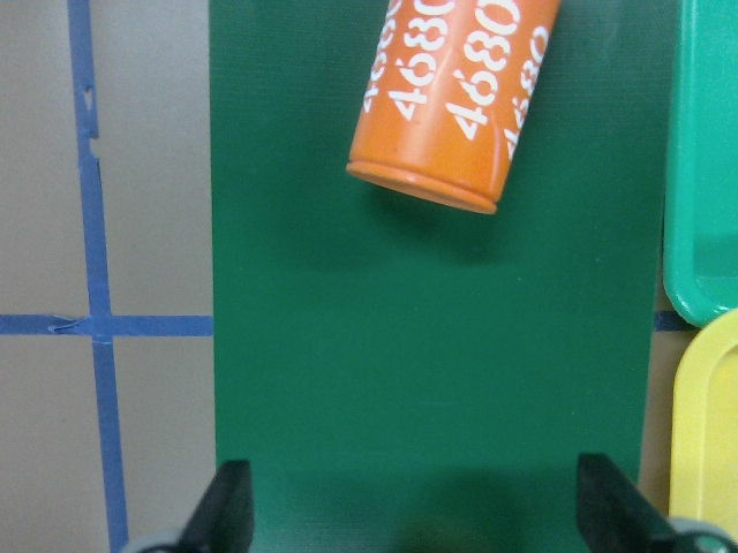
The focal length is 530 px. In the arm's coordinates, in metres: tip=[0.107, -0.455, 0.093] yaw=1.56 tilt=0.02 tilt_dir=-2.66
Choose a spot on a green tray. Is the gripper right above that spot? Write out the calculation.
Green tray: pixel (700, 236)
Going straight down, the gripper lands at: (407, 439)
Error right in the picture ≈ 0.138 m
Error up in the picture ≈ 0.067 m
Picture right, in the arm's axes = (cos(yaw), sin(yaw)) = (cos(1.56), sin(1.56)) = (0.011, 1.000)
Picture up, in the arm's axes = (-sin(yaw), cos(yaw)) = (-1.000, 0.011)
Move = error right × picture right + error up × picture up = 0.138 × (0.011, 1.000) + 0.067 × (-1.000, 0.011) = (-0.065, 0.139) m
Target = tip + move = (0.107, -0.455) + (-0.065, 0.139) = (0.042, -0.316) m
Distance to move = √((-0.065)² + 0.139²) = 0.153 m
Lined up (within 0.02 m)? 0.153 ≥ 0.02, so no
